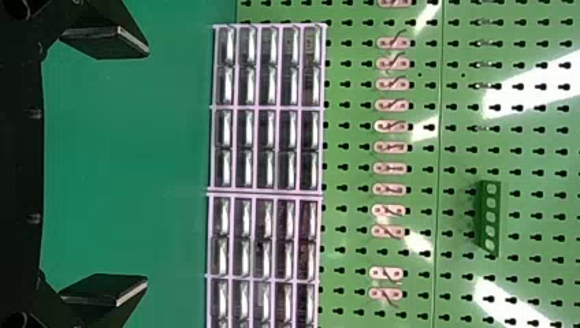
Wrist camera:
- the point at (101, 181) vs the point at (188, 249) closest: the point at (101, 181)
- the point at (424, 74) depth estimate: 70 cm
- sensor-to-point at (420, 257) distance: 70 cm
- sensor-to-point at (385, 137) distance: 71 cm
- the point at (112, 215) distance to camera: 31 cm
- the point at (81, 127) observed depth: 26 cm
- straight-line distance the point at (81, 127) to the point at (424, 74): 69 cm
